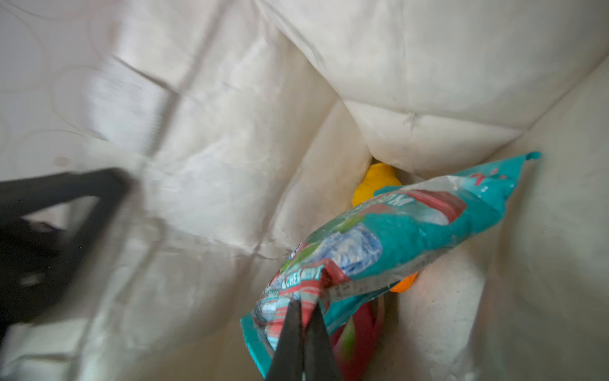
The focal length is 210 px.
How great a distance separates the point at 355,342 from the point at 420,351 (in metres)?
0.06

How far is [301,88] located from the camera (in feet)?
0.47

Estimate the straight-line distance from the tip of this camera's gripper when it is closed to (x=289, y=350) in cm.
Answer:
3.1

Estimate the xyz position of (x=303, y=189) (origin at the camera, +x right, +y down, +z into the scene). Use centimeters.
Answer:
(-0.1, 0.1, 21.8)

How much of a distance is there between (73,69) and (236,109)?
68mm

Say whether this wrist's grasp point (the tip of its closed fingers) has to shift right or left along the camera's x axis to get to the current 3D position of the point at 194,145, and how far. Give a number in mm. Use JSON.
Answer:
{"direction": "left", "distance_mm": 64}

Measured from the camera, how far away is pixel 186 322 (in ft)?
0.59

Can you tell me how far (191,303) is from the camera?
0.599ft

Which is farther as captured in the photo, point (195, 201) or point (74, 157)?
point (195, 201)

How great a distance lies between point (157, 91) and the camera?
0.10 m

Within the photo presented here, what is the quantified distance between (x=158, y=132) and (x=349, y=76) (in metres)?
0.11

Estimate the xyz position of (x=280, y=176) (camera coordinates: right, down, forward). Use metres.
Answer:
(-0.020, -0.010, 0.183)

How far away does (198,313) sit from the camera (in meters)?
0.19

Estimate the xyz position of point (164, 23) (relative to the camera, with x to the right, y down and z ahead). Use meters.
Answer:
(-0.060, -0.066, 0.091)

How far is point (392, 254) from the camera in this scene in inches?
3.23

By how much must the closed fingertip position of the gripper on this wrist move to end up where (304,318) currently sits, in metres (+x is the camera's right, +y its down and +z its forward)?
(0.001, -0.006, -0.017)

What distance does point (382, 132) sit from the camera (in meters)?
0.19

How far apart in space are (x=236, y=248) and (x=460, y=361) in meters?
0.19

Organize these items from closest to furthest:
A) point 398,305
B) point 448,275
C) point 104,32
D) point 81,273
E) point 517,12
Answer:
1. point 517,12
2. point 104,32
3. point 81,273
4. point 448,275
5. point 398,305

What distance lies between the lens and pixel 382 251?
82 mm

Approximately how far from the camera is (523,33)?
7.1cm

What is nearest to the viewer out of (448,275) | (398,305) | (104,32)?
(104,32)

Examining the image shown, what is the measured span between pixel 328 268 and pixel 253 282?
0.599 feet

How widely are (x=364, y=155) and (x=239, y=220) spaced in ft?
0.47

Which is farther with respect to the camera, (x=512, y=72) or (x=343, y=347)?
(x=343, y=347)

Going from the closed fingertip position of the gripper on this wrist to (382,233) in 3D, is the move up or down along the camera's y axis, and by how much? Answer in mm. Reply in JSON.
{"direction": "up", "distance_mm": 33}

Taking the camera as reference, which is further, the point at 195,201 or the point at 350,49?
the point at 195,201
